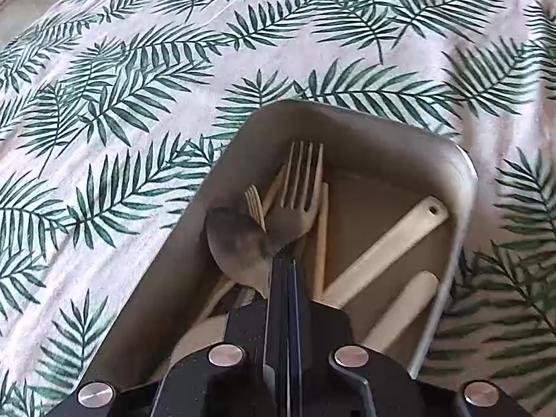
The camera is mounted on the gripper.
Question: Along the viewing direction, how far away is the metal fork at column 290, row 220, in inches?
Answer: I'd estimate 9.1 in.

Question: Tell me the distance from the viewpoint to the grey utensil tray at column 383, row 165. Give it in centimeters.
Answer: Somewhere near 22.3 cm.

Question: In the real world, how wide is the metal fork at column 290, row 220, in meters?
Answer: About 0.025 m across.

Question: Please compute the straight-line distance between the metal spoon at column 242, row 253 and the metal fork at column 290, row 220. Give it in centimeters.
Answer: Looks like 3.9 cm.

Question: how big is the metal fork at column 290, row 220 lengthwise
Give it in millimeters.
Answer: It's about 62 mm long.

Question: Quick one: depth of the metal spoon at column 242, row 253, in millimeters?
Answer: Roughly 202 mm.

